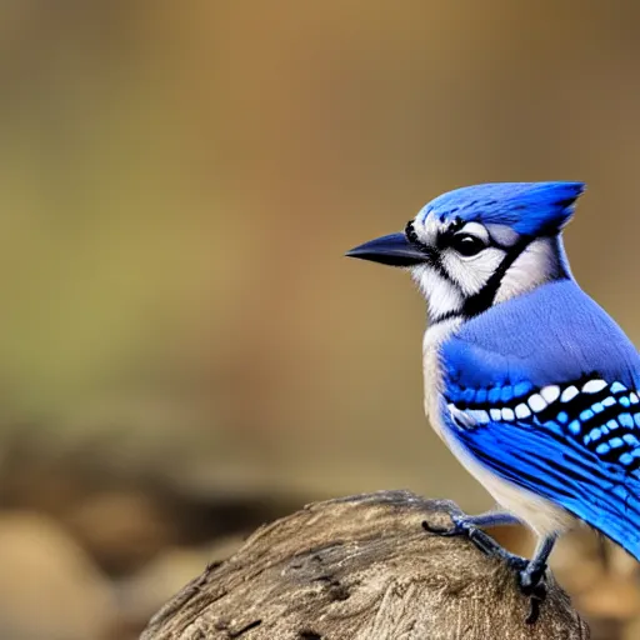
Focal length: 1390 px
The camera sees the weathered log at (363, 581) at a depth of 18.3in.
